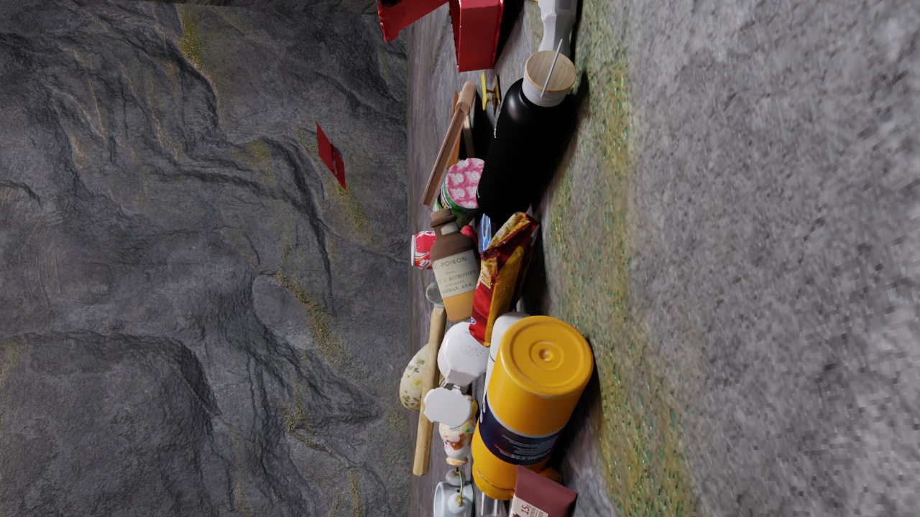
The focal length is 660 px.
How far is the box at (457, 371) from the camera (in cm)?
93.8
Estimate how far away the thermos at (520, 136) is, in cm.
62.2
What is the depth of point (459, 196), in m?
0.97
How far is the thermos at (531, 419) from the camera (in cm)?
59.7
